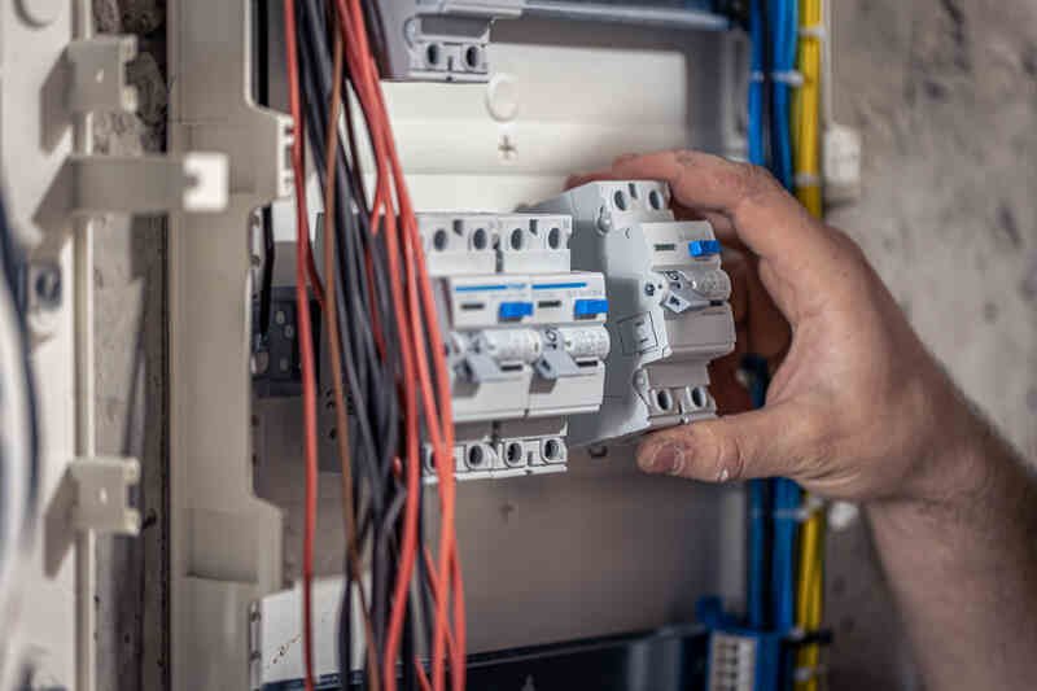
What's the distance to the miniature circuit breaker at [516, 337] from the camera position in cm? A rough figure will do. Write numbers in words.

sixty-four centimetres

Which of the white plastic clip at [101, 74] and point [503, 523] is at the front, depth-wise?

the white plastic clip at [101, 74]

Is point [896, 71] nearer to the camera than point [125, 23], or the other way round?

point [125, 23]

Give me the range from the camera to the grey plastic housing at [650, 305]. I need it in cm. A rough figure will do. Write numbers in words.

sixty-eight centimetres

From where this photo was taken, how far away is point [442, 52] in cm? A rough figure will do. Write numbers in words.

sixty-five centimetres

what is distance between the miniature circuit breaker at [516, 337] and point [442, 52]
I need it in cm. A rough figure will do. Write numbers in words.

ten centimetres

